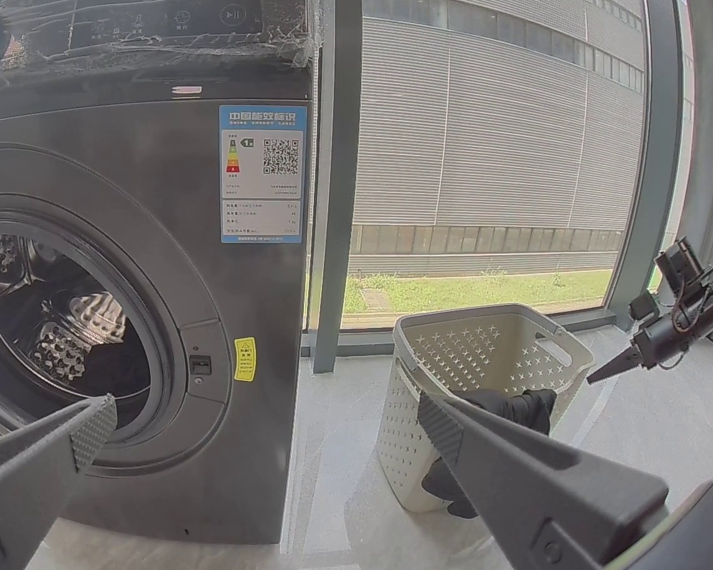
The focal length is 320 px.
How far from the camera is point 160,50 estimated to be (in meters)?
0.159

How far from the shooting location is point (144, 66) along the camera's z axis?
0.163 metres

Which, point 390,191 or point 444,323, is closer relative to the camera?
point 444,323

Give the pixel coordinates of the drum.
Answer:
[61,332]

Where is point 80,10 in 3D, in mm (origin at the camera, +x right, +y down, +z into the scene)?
(-193, -207, 127)

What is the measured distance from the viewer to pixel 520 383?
0.802 m

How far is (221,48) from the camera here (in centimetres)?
17.4

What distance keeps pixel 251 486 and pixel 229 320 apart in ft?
0.942

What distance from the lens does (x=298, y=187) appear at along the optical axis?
0.245 meters

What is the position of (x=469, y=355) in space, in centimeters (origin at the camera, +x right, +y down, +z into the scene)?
(27.8, 17.3, 80.8)

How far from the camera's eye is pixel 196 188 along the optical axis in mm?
220

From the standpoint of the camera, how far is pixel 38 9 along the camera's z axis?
112 mm

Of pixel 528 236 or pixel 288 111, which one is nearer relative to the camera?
pixel 288 111

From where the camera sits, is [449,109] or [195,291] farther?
[449,109]

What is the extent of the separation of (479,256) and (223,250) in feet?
3.504

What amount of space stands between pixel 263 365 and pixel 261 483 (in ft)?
0.733

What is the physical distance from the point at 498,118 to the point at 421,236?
17.83 inches

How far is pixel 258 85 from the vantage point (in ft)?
0.657
